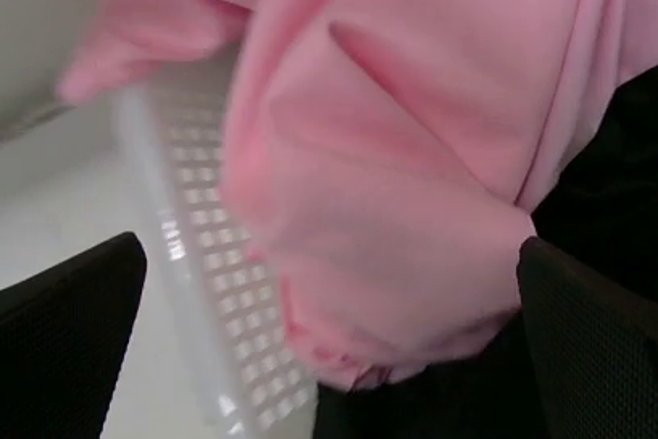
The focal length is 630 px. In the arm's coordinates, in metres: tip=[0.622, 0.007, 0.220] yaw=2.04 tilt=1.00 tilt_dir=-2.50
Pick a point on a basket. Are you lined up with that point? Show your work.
Basket: pixel (218, 268)
Going straight down, the gripper lands at: (386, 247)
Error right in the image ≈ -0.083 m
Error up in the image ≈ -0.011 m
Image right, in the arm's axes = (cos(yaw), sin(yaw)) = (cos(2.04), sin(2.04)) = (-0.452, 0.892)
Image up, in the arm's axes = (-sin(yaw), cos(yaw)) = (-0.892, -0.452)
Move = error right * image right + error up * image up = -0.083 * (-0.452, 0.892) + (-0.011) * (-0.892, -0.452) = (0.047, -0.069) m
Goal = tip + move = (0.622, 0.007) + (0.047, -0.069) = (0.669, -0.062) m
Distance to move = sqrt(0.047^2 + (-0.069)^2) = 0.083 m
Lined up (within 0.02 m)? 0.083 >= 0.02, so no
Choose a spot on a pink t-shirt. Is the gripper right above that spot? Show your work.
Pink t-shirt: pixel (436, 58)
Going straight down, the gripper lands at: (386, 247)
Error right in the image ≈ 0.016 m
Error up in the image ≈ 0.063 m
Image right, in the arm's axes = (cos(yaw), sin(yaw)) = (cos(2.04), sin(2.04)) = (-0.452, 0.892)
Image up, in the arm's axes = (-sin(yaw), cos(yaw)) = (-0.892, -0.452)
Move = error right * image right + error up * image up = 0.016 * (-0.452, 0.892) + 0.063 * (-0.892, -0.452) = (-0.063, -0.014) m
Goal = tip + move = (0.622, 0.007) + (-0.063, -0.014) = (0.559, -0.007) m
Distance to move = sqrt((-0.063)^2 + (-0.014)^2) = 0.065 m
Lined up (within 0.02 m)? 0.065 >= 0.02, so no
